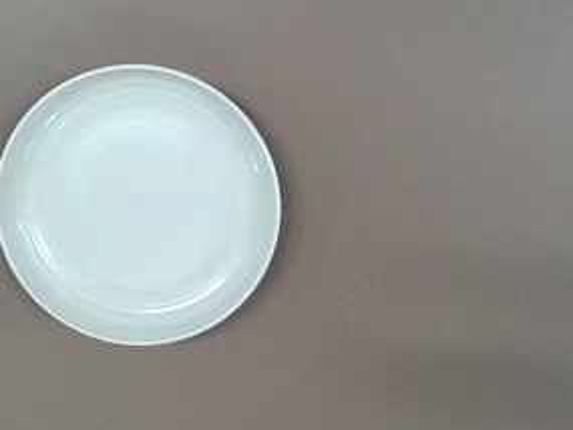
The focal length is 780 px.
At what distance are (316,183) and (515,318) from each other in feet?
0.585

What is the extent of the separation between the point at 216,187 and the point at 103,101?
0.099m

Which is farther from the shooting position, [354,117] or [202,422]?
[202,422]

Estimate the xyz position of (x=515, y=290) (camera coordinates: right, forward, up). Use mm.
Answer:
(167, 575, -55)

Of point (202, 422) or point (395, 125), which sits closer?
point (395, 125)

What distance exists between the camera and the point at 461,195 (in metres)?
0.561

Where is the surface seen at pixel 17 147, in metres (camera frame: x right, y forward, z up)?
(-0.186, 0.529, 0.047)

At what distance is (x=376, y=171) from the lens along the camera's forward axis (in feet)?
1.828

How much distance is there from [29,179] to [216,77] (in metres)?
0.151

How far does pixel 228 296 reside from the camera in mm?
556

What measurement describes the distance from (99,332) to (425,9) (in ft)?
1.064

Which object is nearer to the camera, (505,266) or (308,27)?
(308,27)

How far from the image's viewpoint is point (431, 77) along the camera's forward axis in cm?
54.5

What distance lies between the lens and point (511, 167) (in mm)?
558

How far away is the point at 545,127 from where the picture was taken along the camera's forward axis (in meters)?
0.553

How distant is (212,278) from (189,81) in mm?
142

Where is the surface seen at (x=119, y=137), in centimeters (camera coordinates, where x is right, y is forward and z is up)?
(-11.7, 54.3, 5.5)

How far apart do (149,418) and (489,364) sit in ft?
0.848

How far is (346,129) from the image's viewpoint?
55.1 cm

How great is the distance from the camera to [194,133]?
1.778 ft

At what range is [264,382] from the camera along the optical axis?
23.08 inches
